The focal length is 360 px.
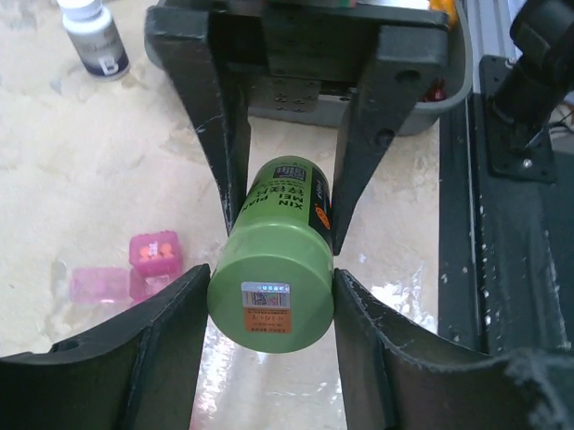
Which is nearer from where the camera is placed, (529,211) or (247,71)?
(247,71)

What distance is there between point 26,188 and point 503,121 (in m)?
0.516

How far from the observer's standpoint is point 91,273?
0.920 ft

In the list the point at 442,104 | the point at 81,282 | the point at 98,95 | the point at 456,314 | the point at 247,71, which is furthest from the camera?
the point at 98,95

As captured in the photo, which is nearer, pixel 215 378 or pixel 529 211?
pixel 215 378

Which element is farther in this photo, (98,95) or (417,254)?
(98,95)

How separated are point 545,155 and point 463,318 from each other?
0.216 metres

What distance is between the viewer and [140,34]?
481mm

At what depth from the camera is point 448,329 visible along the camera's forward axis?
1.020ft

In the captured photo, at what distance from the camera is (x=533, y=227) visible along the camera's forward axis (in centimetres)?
35.1

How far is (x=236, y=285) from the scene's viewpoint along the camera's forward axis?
0.443 feet

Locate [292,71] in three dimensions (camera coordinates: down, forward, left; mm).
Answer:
(-61, 155, -2)

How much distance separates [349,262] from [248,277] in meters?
0.211

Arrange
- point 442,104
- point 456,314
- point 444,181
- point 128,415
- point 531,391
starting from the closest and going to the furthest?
point 531,391, point 128,415, point 456,314, point 442,104, point 444,181

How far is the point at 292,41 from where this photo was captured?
5.22 inches

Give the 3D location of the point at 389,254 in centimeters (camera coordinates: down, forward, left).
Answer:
(3.7, 33.6, -9.6)

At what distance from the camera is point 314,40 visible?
0.130 m

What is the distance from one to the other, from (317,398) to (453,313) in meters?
0.142

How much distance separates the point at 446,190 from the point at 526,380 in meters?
0.375

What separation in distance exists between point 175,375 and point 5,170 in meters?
0.375

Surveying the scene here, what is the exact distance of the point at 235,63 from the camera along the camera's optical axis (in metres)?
0.158

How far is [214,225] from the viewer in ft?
1.123

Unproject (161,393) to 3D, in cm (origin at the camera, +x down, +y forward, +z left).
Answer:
(4.5, 9.0, 3.1)
